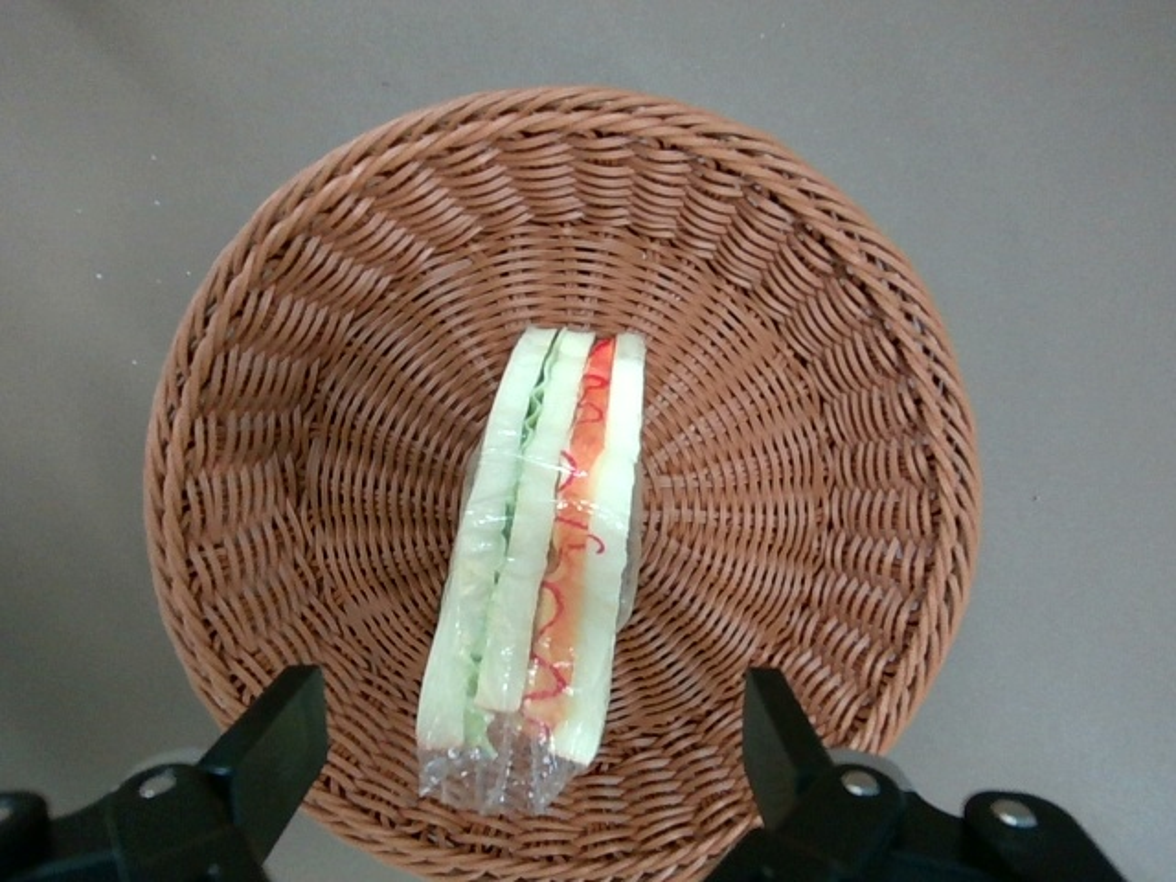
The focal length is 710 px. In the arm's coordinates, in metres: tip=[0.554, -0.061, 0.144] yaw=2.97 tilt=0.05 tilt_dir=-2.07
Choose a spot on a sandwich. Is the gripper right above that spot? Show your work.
Sandwich: pixel (542, 561)
Going straight down, the gripper lands at: (546, 626)
Error right in the picture ~ -0.002 m
Error up in the picture ~ 0.015 m
Picture right, in the arm's axes = (cos(yaw), sin(yaw)) = (cos(2.97), sin(2.97)) = (-0.985, 0.171)
Picture up, in the arm's axes = (-sin(yaw), cos(yaw)) = (-0.171, -0.985)
Move = error right * picture right + error up * picture up = -0.002 * (-0.985, 0.171) + 0.015 * (-0.171, -0.985) = (-0.001, -0.015) m
Target = tip + move = (0.554, -0.061) + (-0.001, -0.015) = (0.553, -0.076) m
Length of the move = sqrt((-0.001)**2 + (-0.015)**2) = 0.015 m
Lined up (within 0.02 m)? 0.015 < 0.02, so yes
